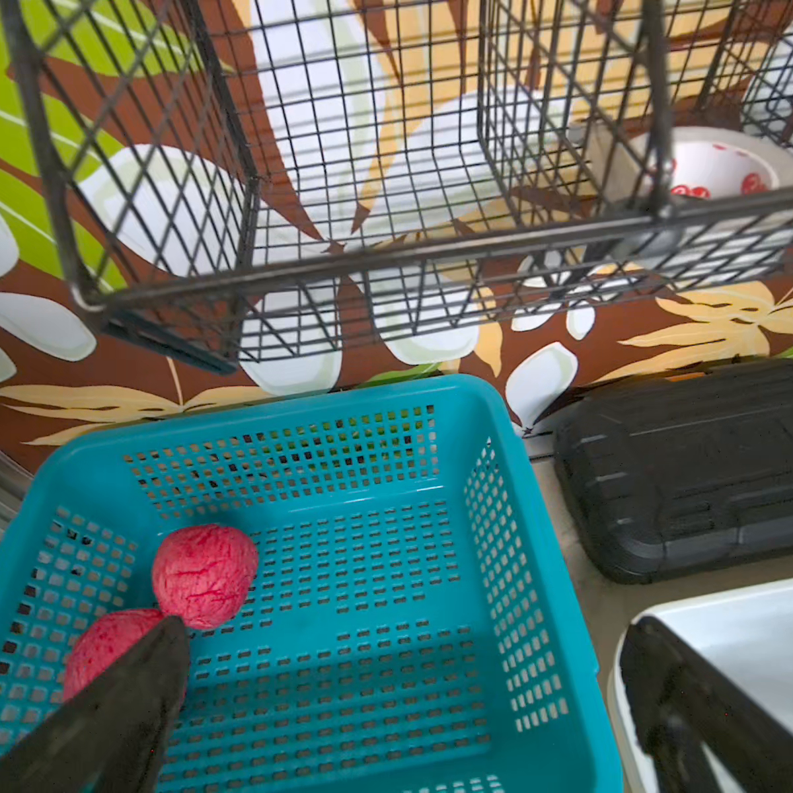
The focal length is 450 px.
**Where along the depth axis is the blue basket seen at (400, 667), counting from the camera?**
Looks like 0.320 metres.

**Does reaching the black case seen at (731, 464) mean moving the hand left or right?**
I'm going with right.

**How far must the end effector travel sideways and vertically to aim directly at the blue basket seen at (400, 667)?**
I'd say 0.006 metres to the left and 0.222 metres down.

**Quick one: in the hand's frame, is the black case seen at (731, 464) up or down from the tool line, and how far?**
The TCP, moving up or down in the end effector's frame to center on the black case seen at (731, 464), needs to go 0.106 metres down.

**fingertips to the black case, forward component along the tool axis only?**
Around 0.209 metres to go.

